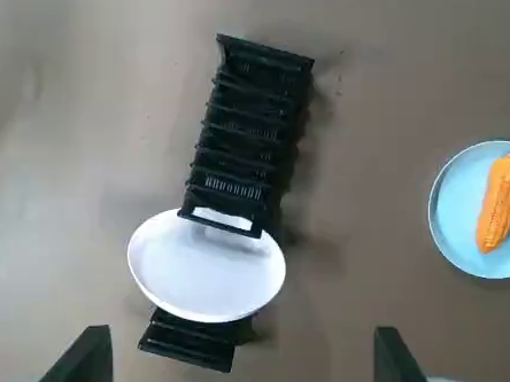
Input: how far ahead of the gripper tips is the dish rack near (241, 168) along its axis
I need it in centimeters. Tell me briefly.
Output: The gripper's remaining advance to be level with the dish rack near (241, 168) is 42.6 cm.
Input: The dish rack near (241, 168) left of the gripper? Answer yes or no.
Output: yes
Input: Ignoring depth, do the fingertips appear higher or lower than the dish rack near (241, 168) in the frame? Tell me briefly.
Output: In the frame, the fingertips appear lower than the dish rack near (241, 168).
